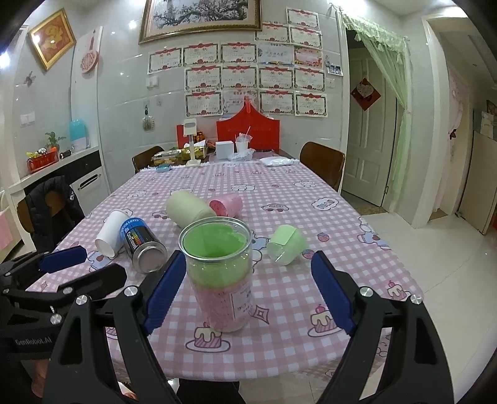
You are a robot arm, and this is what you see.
1. I'm about to grab the small green cup @ <286, 244>. How wide is it? Roughly is fine.
Approximately 68 millimetres.
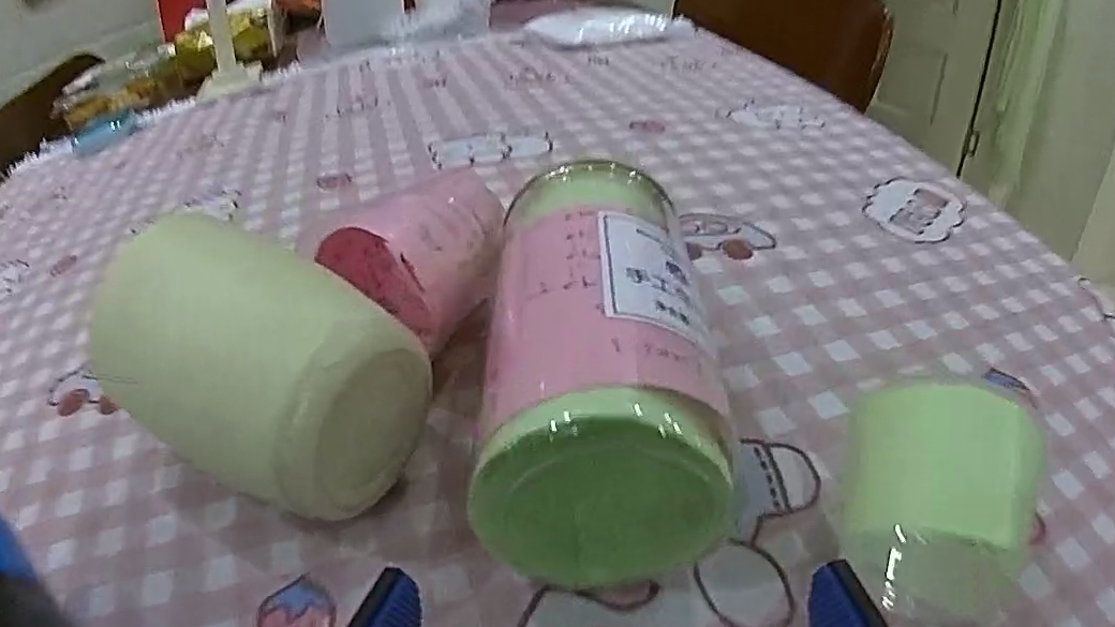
2. I'm about to grab the pink-and-green jar @ <607, 396>. How wide is it? Roughly is fine.
Approximately 58 millimetres.
